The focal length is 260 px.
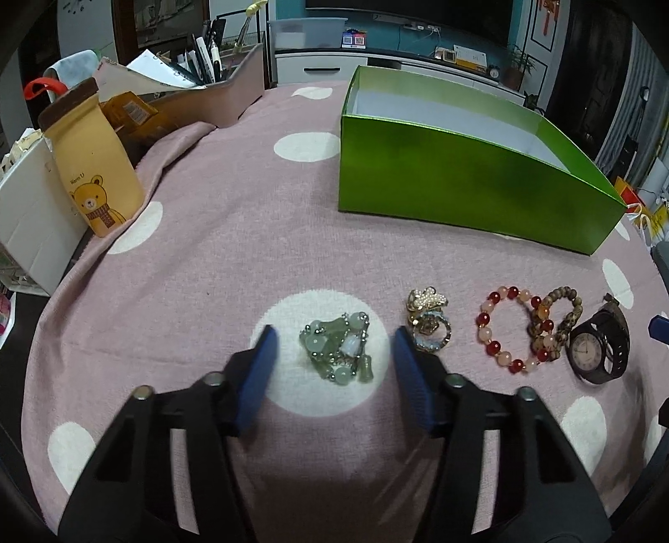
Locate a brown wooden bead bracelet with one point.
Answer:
(558, 319)

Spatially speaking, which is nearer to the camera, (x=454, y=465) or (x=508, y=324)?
(x=454, y=465)

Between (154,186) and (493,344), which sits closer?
(493,344)

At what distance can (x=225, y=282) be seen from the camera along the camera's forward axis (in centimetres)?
14.5

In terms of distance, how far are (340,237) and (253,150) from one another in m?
0.151

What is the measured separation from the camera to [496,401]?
0.066m

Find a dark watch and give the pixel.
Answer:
[598, 347]

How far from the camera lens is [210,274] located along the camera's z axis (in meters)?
0.148

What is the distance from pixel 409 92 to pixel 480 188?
0.665 ft

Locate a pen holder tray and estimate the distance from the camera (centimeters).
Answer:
(200,87), 22.6 centimeters

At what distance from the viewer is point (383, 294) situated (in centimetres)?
14.4

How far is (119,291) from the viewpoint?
0.135m

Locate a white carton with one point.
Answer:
(29,217)

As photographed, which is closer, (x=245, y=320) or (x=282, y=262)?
(x=245, y=320)

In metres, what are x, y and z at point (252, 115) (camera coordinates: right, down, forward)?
(-0.116, -0.210, 0.306)

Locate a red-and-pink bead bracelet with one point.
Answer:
(508, 329)

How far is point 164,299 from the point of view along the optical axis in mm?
135

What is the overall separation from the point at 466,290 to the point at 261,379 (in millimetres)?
127

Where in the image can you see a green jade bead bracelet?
[338,349]

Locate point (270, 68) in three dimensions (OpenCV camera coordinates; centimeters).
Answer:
(-44.9, -138.9, 138.5)

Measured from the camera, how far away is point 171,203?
18.9 cm

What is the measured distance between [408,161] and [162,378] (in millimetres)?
190

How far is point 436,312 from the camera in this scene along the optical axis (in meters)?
0.125
